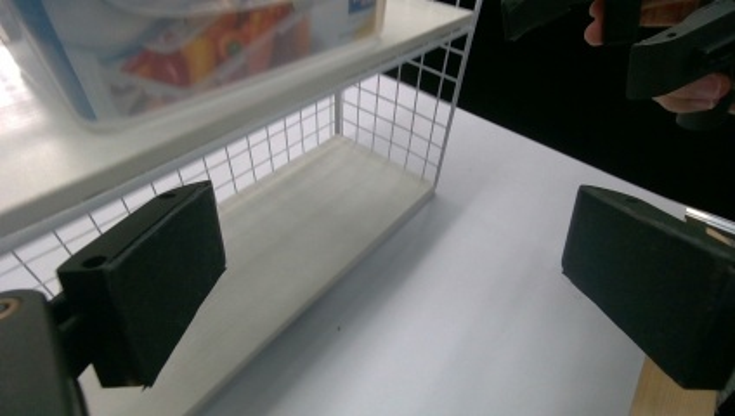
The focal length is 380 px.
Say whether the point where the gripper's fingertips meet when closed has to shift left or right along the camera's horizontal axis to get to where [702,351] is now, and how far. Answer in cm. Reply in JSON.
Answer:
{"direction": "right", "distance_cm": 4.5}

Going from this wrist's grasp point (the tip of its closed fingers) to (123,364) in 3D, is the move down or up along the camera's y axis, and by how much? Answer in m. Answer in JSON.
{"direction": "down", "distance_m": 0.022}

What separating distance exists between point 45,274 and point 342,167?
11.81 inches

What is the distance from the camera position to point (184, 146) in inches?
6.23

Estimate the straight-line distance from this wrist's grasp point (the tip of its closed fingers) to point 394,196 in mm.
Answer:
304

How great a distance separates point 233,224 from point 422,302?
196mm

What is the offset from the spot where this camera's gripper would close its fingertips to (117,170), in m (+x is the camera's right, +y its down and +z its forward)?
(-0.105, -0.016, 0.030)

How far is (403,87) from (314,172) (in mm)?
285

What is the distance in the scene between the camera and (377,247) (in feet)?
1.248

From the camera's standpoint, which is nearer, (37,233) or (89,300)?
(89,300)

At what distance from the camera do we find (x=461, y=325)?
32.5cm

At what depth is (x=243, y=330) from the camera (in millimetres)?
292

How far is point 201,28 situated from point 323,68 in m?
0.071

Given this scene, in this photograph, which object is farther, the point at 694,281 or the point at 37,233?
the point at 37,233

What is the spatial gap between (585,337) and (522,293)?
60 mm

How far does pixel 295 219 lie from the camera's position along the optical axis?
0.380m

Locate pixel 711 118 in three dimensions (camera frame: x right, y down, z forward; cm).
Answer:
(21.2, -5.5, 23.1)

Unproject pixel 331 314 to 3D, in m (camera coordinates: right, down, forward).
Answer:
(-0.031, 0.091, 0.324)

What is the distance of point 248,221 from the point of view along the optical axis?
37.4 centimetres

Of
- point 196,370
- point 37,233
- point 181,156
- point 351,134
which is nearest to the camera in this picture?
point 37,233

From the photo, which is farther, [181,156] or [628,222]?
[181,156]

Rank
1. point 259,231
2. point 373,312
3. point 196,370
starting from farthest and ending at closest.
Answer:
point 259,231 → point 373,312 → point 196,370

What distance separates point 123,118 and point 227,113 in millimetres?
40

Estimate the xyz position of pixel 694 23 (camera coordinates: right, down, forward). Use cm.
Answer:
(12.0, -6.8, 13.8)

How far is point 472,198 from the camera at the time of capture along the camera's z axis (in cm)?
44.5

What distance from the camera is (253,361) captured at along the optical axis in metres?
0.290

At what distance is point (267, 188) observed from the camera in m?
0.411
